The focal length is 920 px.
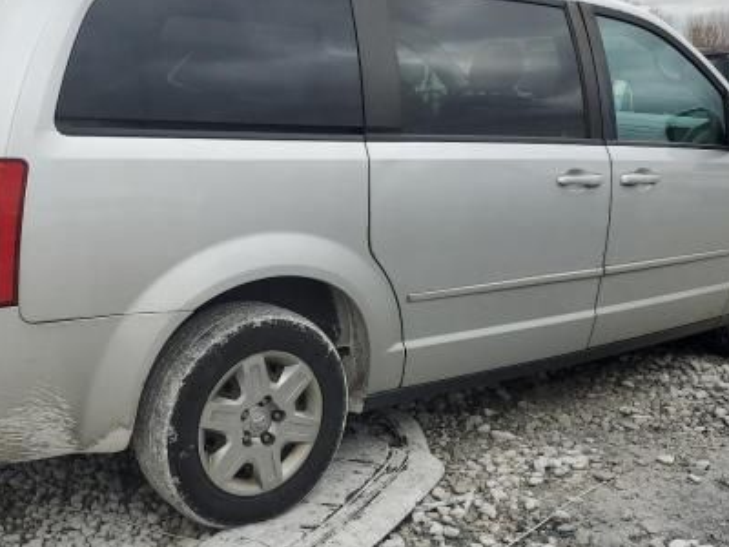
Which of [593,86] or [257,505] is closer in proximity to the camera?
[257,505]

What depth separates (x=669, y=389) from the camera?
4.32m

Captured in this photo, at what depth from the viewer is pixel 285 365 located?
2.82 metres

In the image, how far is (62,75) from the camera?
2370mm

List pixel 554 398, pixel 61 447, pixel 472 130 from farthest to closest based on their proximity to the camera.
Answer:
1. pixel 554 398
2. pixel 472 130
3. pixel 61 447

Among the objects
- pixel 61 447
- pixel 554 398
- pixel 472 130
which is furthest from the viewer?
pixel 554 398

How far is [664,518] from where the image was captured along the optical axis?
312 centimetres

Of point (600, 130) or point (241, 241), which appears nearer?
point (241, 241)

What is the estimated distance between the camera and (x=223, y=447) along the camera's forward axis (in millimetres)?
2732

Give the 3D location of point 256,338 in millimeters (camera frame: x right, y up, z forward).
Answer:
(-320, -191, 2689)

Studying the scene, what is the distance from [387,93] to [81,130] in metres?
1.05

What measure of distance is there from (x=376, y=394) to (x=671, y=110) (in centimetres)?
195

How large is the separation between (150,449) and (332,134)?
111 centimetres

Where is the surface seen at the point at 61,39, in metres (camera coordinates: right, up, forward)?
(-0.80, 0.62, 2.38)

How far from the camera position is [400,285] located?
3052mm

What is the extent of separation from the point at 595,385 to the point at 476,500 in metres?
1.37

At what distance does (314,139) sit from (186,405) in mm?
896

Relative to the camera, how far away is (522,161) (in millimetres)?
3343

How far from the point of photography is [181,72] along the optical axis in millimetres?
2591

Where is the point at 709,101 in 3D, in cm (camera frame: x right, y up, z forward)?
(156, 78, 427)

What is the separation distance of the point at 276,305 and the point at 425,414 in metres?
1.16

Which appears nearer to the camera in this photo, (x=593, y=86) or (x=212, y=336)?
(x=212, y=336)

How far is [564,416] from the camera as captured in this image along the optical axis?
394 centimetres
